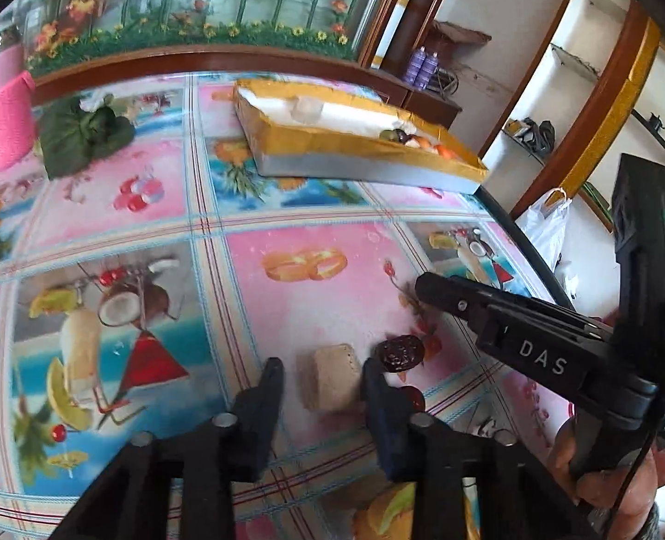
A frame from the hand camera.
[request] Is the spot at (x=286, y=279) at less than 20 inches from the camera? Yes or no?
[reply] yes
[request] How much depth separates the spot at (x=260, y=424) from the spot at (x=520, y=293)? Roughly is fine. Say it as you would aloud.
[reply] six inches
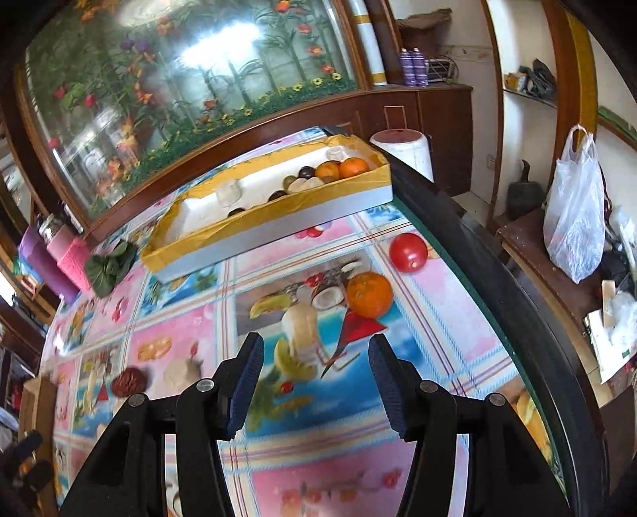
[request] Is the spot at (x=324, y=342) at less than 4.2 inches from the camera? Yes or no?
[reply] no
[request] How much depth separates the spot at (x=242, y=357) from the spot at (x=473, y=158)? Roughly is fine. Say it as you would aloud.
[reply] forty-two inches
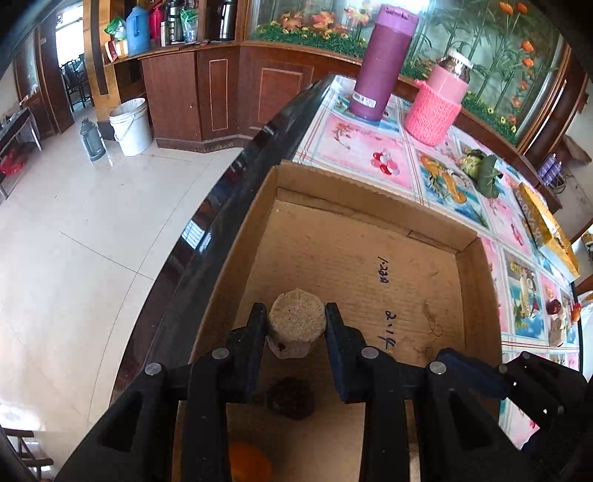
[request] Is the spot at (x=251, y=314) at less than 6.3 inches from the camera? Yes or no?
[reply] yes
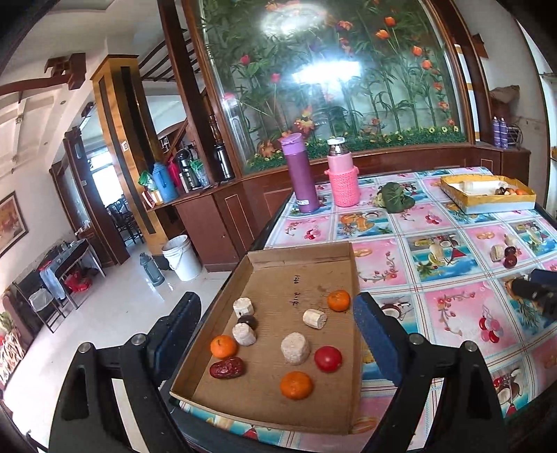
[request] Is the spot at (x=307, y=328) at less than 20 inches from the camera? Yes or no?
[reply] yes
